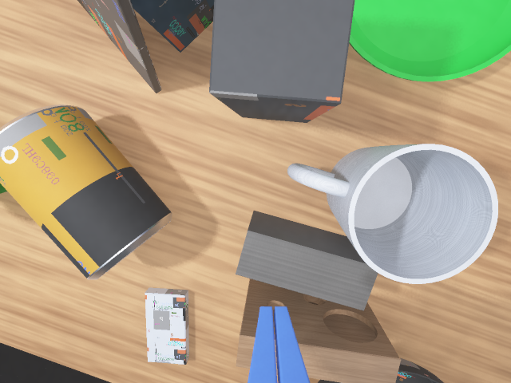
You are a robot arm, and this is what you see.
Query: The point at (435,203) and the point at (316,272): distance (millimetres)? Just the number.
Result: 97
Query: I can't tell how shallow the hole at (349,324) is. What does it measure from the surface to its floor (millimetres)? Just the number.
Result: 4
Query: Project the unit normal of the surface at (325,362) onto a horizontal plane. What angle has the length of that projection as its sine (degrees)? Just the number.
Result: 0
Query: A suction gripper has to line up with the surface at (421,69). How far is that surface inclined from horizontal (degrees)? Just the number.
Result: 37
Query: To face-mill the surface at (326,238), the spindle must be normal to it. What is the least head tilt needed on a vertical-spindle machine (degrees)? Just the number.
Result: 90
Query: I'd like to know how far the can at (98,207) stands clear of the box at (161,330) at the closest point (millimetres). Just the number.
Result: 38
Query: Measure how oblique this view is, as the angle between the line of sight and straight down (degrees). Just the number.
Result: 11
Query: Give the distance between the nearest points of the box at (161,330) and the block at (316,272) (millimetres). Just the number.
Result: 68
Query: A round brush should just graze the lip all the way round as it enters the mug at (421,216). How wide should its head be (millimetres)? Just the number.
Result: 71
